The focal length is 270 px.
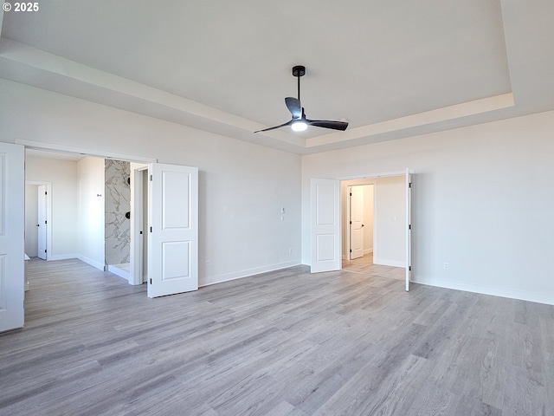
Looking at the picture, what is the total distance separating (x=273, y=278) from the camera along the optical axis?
566 centimetres

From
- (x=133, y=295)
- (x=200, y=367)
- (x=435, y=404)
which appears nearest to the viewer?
(x=435, y=404)

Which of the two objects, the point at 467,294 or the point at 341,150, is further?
the point at 341,150

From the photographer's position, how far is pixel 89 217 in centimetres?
738

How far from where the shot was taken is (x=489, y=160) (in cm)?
462

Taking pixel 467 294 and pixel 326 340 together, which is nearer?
pixel 326 340

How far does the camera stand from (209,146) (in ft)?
17.1

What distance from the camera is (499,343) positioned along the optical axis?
2.91 m

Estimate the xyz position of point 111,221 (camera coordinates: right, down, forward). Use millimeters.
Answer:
(-3958, 320, 6457)

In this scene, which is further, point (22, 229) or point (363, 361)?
point (22, 229)

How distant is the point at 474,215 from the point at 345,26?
405 cm

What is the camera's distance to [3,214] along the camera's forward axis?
311cm

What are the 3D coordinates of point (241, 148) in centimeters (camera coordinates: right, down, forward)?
(-77, -127, 577)

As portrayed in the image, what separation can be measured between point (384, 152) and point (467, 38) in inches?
126

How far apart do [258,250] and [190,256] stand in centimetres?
178

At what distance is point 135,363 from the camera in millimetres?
2529

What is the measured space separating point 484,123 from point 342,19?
147 inches

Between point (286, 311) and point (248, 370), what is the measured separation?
143cm

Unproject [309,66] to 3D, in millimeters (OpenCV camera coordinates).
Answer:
(386, -1683, 3217)

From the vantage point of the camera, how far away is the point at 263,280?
5.52 m

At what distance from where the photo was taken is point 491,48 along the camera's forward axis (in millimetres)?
2836

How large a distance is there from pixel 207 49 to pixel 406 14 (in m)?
1.95

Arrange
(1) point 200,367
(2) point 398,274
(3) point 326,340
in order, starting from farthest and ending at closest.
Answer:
1. (2) point 398,274
2. (3) point 326,340
3. (1) point 200,367
